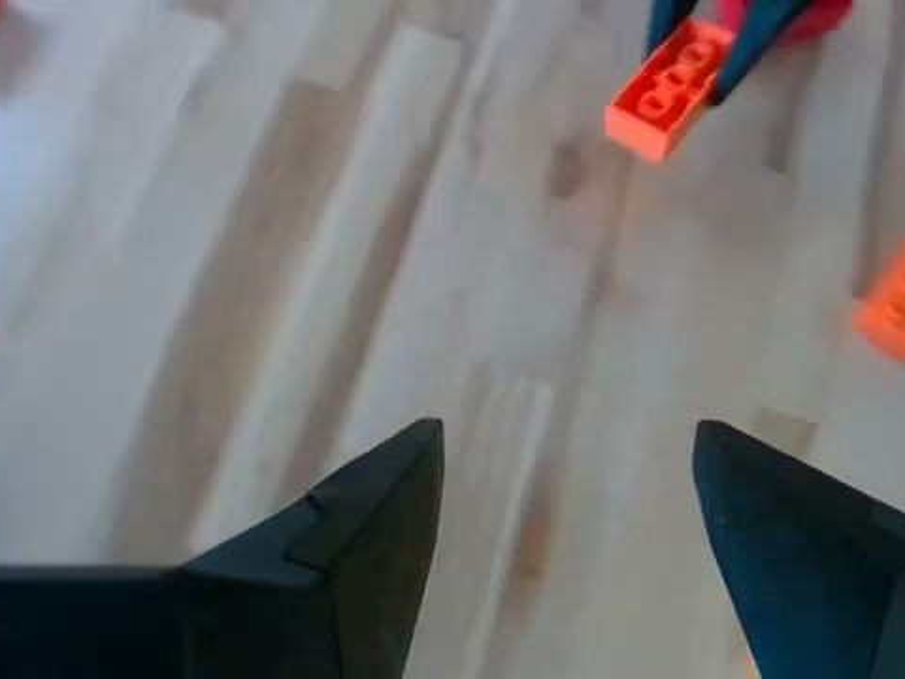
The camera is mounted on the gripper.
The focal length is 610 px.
**Question:** Could you work out how far sideways the hand has to go to line up with the long orange block near 653,114 (cm)? Spell it out.
**Answer:** Four centimetres to the right.

**Question:** how far ahead along the gripper direction is the long orange block near 653,114
[cm] Spell it out.
**Answer:** Eighteen centimetres.

